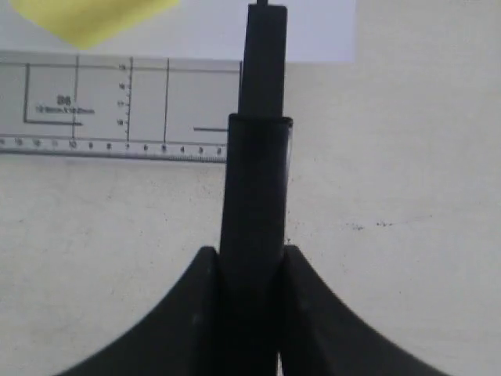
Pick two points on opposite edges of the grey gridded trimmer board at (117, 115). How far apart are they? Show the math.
True span ~ 5.4 cm
Endpoints: (116, 156), (120, 57)
Span in pixels = sqrt((120 - 116)**2 + (156 - 57)**2) = 99 px
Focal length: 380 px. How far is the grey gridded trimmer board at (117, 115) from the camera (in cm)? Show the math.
Depth = focal length * true span / span in pixels = 380 * 5.4 / 99 = 20.7 cm
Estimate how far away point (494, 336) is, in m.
0.231
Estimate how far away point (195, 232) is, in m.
0.243
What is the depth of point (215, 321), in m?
0.077
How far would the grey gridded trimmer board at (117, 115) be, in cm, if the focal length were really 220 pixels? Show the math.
Depth = focal length * true span / span in pixels = 220 * 5.4 / 99 = 12.0 cm
